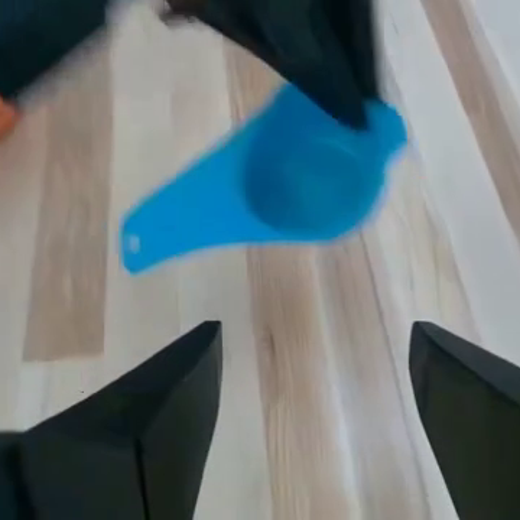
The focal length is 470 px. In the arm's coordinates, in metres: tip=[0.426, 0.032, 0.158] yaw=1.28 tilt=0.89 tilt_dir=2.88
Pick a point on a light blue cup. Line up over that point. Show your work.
Light blue cup: pixel (286, 187)
Where the gripper would land: (304, 453)
Gap right in the picture ≈ -0.008 m
Gap up in the picture ≈ 0.073 m
Picture right, in the arm's axes = (cos(yaw), sin(yaw)) = (cos(1.28), sin(1.28)) = (0.287, 0.958)
Picture up, in the arm's axes = (-sin(yaw), cos(yaw)) = (-0.958, 0.287)
Move = gap right · picture right + gap up · picture up = -0.008 · (0.287, 0.958) + 0.073 · (-0.958, 0.287) = (-0.072, 0.013) m
New position = tip + move = (0.426, 0.032) + (-0.072, 0.013) = (0.354, 0.045) m
Length of the move = √((-0.072)² + 0.013²) = 0.073 m
Lined up before moving (within 0.02 m)? 0.073 ≥ 0.02, so no
